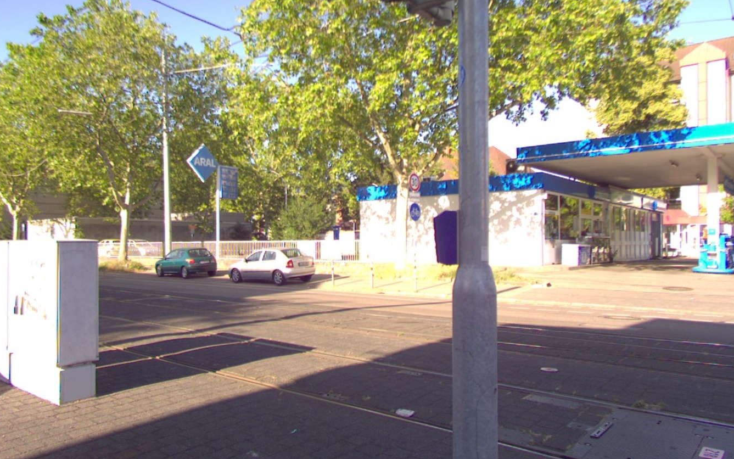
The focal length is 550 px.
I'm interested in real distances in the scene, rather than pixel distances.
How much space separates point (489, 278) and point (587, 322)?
917cm

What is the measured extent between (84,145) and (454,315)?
30.4 m

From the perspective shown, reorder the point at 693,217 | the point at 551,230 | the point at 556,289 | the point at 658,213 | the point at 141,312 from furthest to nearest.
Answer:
1. the point at 693,217
2. the point at 658,213
3. the point at 551,230
4. the point at 556,289
5. the point at 141,312

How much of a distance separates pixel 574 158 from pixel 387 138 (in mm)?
7555

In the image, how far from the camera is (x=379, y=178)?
6049 cm

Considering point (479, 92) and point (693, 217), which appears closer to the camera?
point (479, 92)

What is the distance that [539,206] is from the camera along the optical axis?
23.4m

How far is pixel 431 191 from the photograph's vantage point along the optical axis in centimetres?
2638

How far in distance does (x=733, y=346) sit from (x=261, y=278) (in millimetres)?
16868

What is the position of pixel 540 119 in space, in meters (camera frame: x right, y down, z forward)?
(6.47, -4.01, 21.13)

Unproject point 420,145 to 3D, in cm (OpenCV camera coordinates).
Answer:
(192, -299, 2020)

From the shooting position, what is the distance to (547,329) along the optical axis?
29.3ft

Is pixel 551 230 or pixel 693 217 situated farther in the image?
pixel 693 217

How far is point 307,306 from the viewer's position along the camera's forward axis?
12.0m

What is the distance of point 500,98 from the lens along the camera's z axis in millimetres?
1934

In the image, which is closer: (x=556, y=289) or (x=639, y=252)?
(x=556, y=289)

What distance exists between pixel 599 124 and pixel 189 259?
149 feet

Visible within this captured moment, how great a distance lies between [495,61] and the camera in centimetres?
196

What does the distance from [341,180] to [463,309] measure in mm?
46718

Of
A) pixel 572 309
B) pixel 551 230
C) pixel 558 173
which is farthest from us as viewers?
pixel 558 173

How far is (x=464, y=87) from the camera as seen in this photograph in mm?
1877

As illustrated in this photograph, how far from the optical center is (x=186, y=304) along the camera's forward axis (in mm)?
12442

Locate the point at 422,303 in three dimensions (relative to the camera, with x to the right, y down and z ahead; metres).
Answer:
(1.39, 1.84, 14.10)
